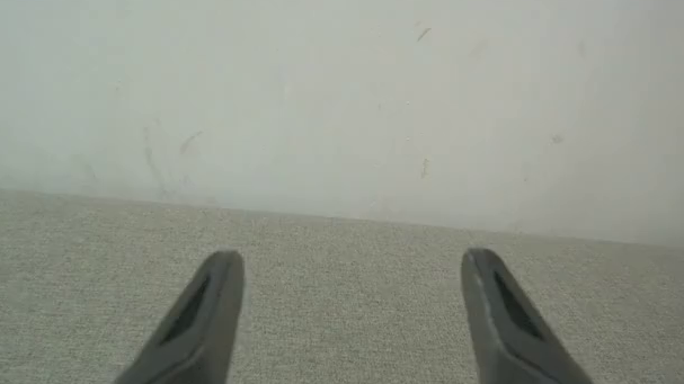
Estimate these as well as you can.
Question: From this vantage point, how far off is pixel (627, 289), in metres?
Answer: Close to 0.354 m.

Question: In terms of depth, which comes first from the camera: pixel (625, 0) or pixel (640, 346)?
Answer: Pixel (640, 346), it seems.

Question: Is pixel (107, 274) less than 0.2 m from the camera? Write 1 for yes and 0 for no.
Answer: 0

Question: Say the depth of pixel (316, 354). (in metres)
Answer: Pixel (316, 354) sits about 0.281 m away.

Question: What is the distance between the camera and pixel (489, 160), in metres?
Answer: It's roughly 0.547 m from the lens.

